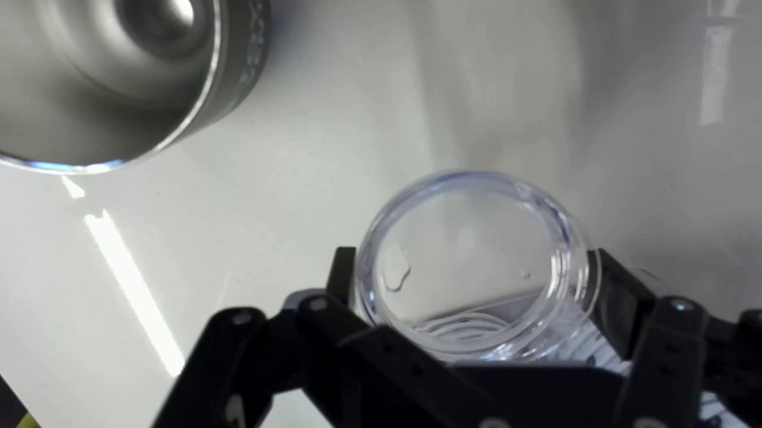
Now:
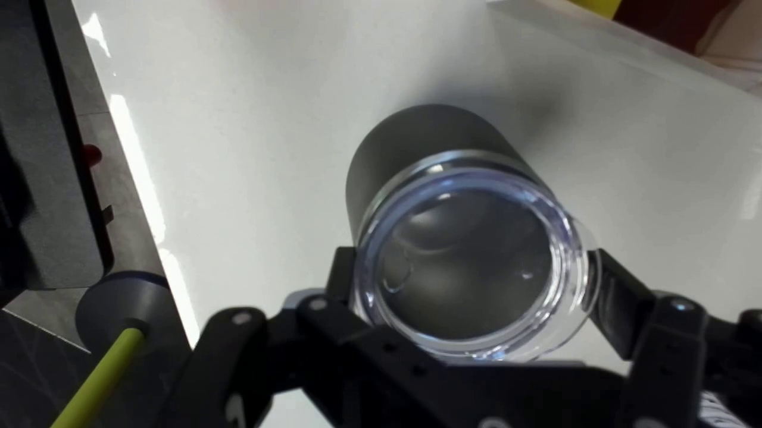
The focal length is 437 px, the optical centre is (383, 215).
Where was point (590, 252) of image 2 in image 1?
on the gripper
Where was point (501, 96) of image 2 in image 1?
out of view
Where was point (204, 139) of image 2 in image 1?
out of view
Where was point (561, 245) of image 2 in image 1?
moved
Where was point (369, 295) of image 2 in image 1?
moved
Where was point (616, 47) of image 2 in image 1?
out of view
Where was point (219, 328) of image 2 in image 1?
on the gripper
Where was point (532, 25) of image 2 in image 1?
out of view
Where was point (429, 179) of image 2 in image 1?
moved
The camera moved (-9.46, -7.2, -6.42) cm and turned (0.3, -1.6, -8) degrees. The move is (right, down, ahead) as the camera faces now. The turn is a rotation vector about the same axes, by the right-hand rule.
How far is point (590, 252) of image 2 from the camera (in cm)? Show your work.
In image 1: it moves with the camera, so can't triangulate
Estimated depth ~ 15.3 cm
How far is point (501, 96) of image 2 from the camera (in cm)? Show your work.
In image 1: out of view, so can't triangulate
Estimated depth ~ 25.0 cm
